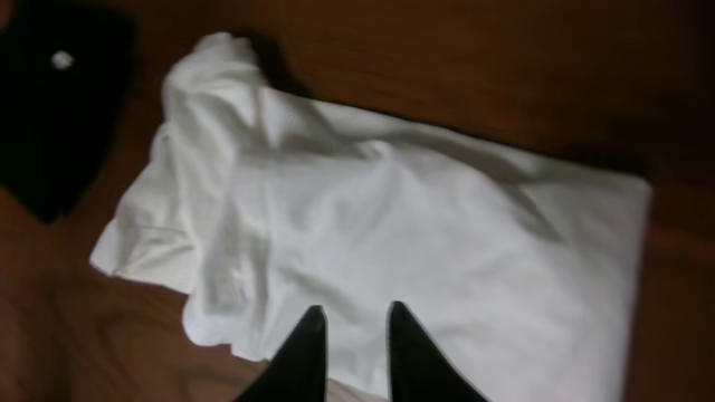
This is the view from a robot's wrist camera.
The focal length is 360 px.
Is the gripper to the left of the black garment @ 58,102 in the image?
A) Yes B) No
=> B
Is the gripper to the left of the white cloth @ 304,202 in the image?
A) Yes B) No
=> B
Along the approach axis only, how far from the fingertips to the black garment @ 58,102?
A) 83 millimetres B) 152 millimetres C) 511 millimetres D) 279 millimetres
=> D
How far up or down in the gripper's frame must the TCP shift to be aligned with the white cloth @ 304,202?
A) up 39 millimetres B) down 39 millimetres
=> B
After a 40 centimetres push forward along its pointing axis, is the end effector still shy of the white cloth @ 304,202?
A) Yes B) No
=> B
